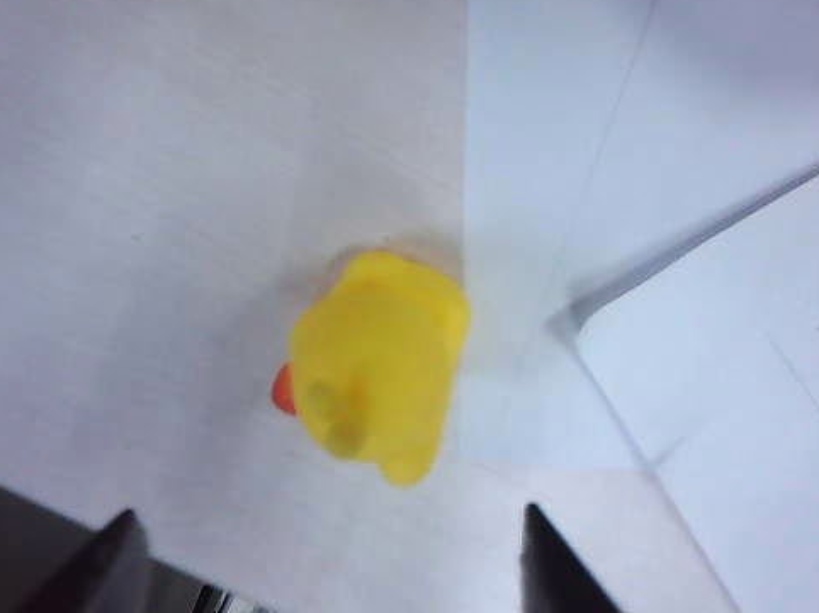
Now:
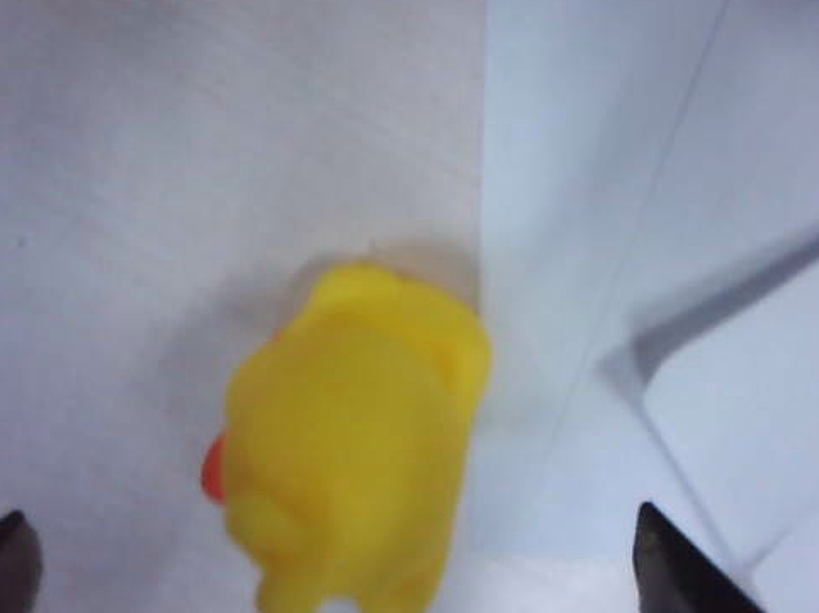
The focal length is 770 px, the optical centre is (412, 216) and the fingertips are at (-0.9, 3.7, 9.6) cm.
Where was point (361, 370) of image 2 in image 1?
[384, 315]
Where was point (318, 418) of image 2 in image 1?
[356, 345]
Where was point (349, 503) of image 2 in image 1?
[378, 395]
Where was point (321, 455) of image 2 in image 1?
[359, 368]
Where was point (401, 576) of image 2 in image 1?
[410, 446]
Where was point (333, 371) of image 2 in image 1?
[365, 316]
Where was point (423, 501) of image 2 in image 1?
[425, 399]
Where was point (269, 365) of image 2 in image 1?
[320, 315]
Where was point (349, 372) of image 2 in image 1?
[375, 317]
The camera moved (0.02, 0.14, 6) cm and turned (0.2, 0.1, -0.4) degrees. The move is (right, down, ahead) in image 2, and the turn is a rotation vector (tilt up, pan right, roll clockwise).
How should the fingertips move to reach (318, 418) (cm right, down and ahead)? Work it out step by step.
In image 1: (356, 345)
Lens distortion: small
With the camera's turn undone = (356, 345) rotated by (-0.2, -0.1, 0.4) degrees = (354, 347)
Disparity in y = 347 - 418 = -71 px
Pixels from centre = 347 - 216 = 131 px
Depth = (focal length * move down - pixels from centre * move ahead) / disparity = (770 * 0.14 - 131 * 6) / (-71) = (107.8 - 786) / (-71) = -678.2 / (-71) = 9.6 cm
Right of the camera = (x - centre x) * depth / focal length = (318 - 412) * 9.6 / 770 = -1.2 cm
Down from the camera = (y - centre y) * depth / focal length = (418 - 216) * 9.6 / 770 = 2.5 cm
Offset = (right, down, depth) - fingertips = (-1.2, 2.5, 9.6) - (-0.9, 3.7, 9.6) = (-0.3, -1.2, 0.0) cm
Between the fingers? maybe
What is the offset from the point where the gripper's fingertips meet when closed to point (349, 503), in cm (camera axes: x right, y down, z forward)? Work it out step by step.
In image 1: (378, 395)
Lens distortion: small
With the camera's turn undone = (378, 395) rotated by (-0.2, -0.1, 0.4) degrees = (375, 398)
Disparity in y = 398 - 503 = -105 px
Pixels from centre = 398 - 216 = 182 px
Depth = (focal length * move down - pixels from centre * move ahead) / disparity = (770 * 0.14 - 182 * 6) / (-105) = (107.8 - 1092) / (-105) = -984.2 / (-105) = 9.4 cm
Right of the camera = (x - centre x) * depth / focal length = (349 - 412) * 9.4 / 770 = -0.8 cm
Down from the camera = (y - centre y) * depth / focal length = (503 - 216) * 9.4 / 770 = 3.5 cm
Offset = (right, down, depth) - fingertips = (-0.8, 3.5, 9.4) - (-0.9, 3.7, 9.6) = (0.1, -0.2, -0.2) cm
Between the fingers? yes
